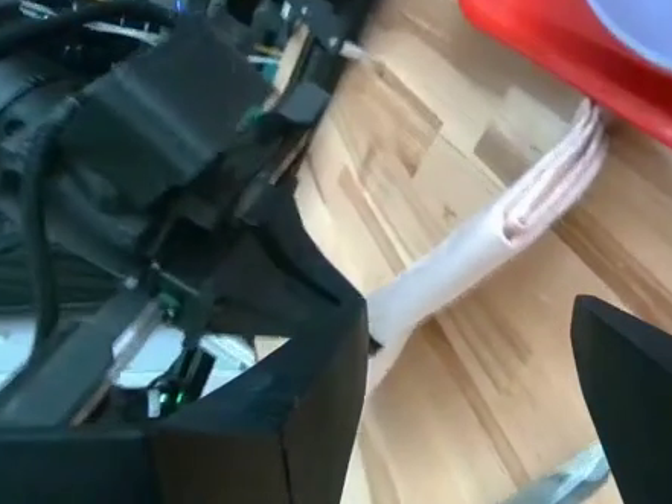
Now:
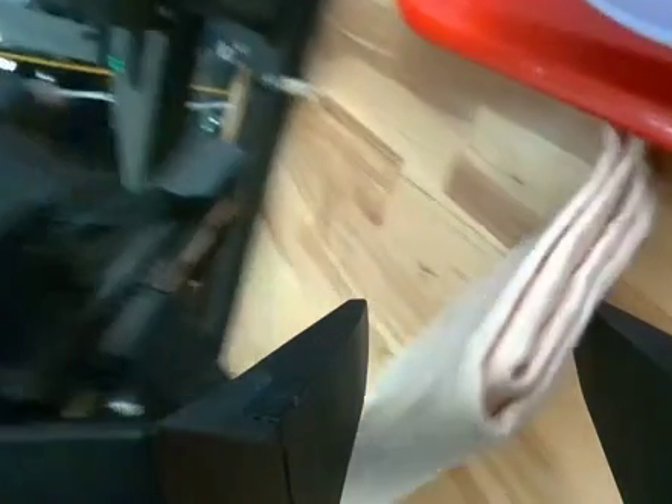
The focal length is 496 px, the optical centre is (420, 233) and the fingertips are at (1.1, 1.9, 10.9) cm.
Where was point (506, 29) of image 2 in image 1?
[542, 30]
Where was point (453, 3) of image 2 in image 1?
[502, 2]
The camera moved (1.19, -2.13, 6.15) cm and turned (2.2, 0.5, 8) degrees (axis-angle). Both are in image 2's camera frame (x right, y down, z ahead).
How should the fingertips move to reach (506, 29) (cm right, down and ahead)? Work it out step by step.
Match in image 1: (542, 30)
Lens distortion: small
With the camera's turn undone = (542, 30) rotated by (-2.2, -0.5, -8) degrees = (508, 38)
Shift in y = 38 − 29 = 9 px, too small to triangulate
Estimated depth ≈ 20.2 cm
Right of the camera = (x − centre x) × depth ÷ focal length = (506 − 420) × 20.2 ÷ 496 = 3.5 cm
Down from the camera = (y − centre y) × depth ÷ focal length = (29 − 233) × 20.2 ÷ 496 = -8.3 cm
From the fingertips = (right, down, depth) − fingertips = (3.5, -8.3, 20.2) − (1.1, 1.9, 10.9) = (2.4, -10.2, 9.3) cm
Between the fingers? no
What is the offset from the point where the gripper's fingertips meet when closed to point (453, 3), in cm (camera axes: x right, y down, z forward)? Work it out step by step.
Match in image 1: (502, 2)
Lens distortion: small, but the parallax is too slight for a reliable depth
Estimated depth ≈ 23.0 cm
Right of the camera = (x − centre x) × depth ÷ focal length = (453 − 420) × 23.0 ÷ 496 = 1.5 cm
Down from the camera = (y − centre y) × depth ÷ focal length = (3 − 233) × 23.0 ÷ 496 = -10.7 cm
From the fingertips = (right, down, depth) − fingertips = (1.5, -10.7, 23.0) − (1.1, 1.9, 10.9) = (0.4, -12.6, 12.1) cm
Between the fingers? no
